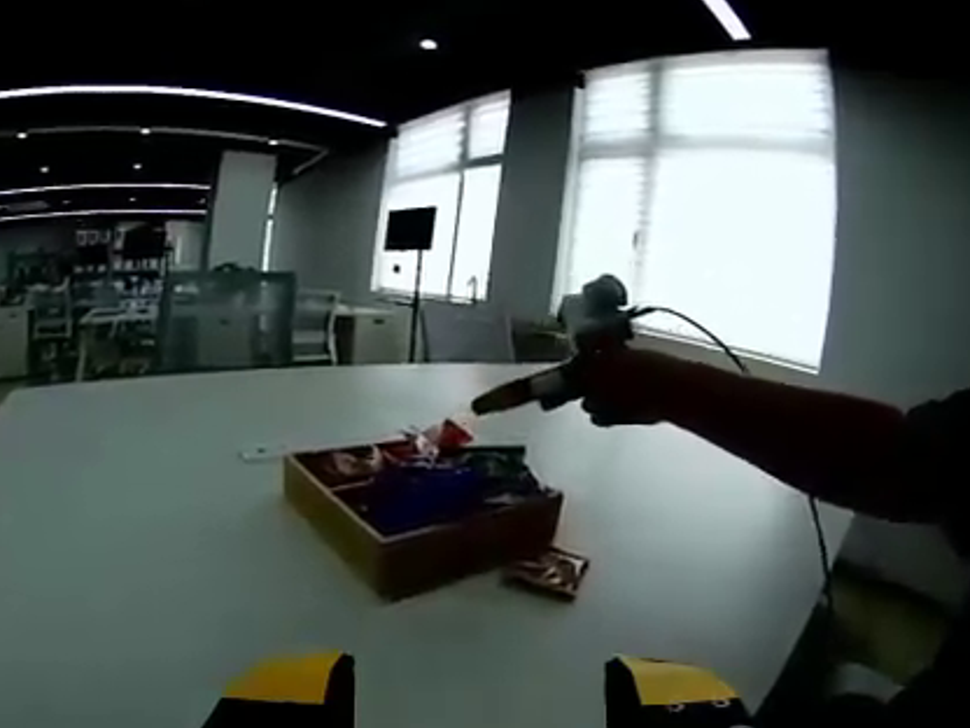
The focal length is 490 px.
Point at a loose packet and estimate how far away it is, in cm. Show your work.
Position in the image: (551, 570)
Opposite edges: (522, 561), (582, 581)
Apparent size = √((582 − 522)² + (581 − 561)²) = 63 px
Actual size ≈ 5.4 cm
Depth = focal length × actual size / apparent size = 490 × 5.4 / 63 = 42.0 cm
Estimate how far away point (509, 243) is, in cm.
327.1
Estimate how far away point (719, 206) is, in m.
2.180
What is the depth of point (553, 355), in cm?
264.3
